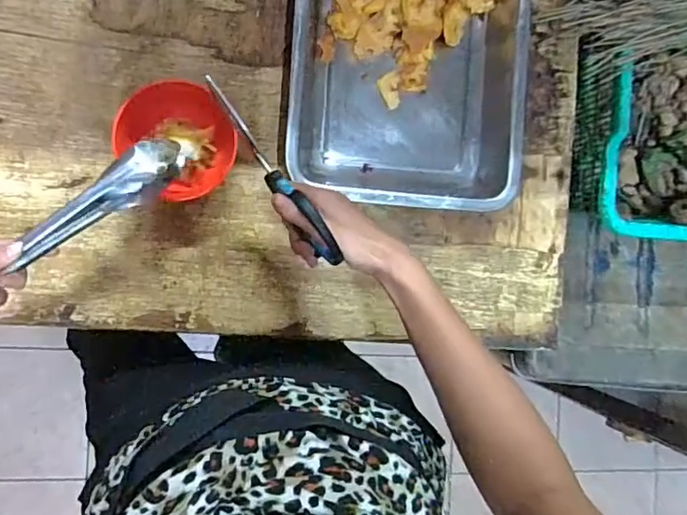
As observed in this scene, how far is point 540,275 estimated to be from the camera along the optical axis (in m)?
0.632

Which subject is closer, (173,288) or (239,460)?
(239,460)

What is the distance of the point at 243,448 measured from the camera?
1.179ft

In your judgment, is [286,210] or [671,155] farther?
[671,155]

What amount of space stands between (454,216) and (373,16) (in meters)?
0.230

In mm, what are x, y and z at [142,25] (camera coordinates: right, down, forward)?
(-204, -236, 508)

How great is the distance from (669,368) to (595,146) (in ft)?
1.059

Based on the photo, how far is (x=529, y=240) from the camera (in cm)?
62.7

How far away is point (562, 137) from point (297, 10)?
33.1cm

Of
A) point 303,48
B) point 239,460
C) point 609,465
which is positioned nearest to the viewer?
point 239,460

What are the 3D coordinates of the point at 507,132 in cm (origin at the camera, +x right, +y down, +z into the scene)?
(16.8, -13.1, 57.5)

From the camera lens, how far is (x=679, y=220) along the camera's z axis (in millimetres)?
653

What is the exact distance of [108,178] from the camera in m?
0.416

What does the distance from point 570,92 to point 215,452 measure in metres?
0.532

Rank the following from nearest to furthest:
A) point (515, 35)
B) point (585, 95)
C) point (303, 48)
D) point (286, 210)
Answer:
point (286, 210), point (303, 48), point (515, 35), point (585, 95)

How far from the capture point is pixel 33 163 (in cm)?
48.4

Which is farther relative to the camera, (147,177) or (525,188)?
(525,188)

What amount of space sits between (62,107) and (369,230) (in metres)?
0.326

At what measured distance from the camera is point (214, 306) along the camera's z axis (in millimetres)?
534

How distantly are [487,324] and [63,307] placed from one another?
1.468 ft

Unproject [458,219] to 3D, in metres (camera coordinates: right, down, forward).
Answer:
(0.124, -0.043, 0.606)

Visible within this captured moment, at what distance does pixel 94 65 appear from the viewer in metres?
0.497

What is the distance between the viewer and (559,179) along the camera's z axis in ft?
2.068
